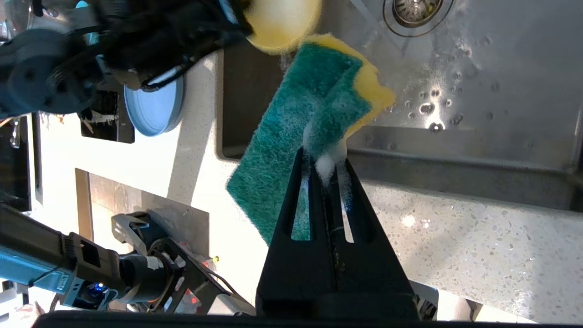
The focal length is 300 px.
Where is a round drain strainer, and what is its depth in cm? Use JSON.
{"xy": [413, 16], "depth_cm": 47.2}
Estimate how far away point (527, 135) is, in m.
0.402
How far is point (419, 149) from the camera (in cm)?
49.2
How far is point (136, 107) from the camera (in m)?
0.618
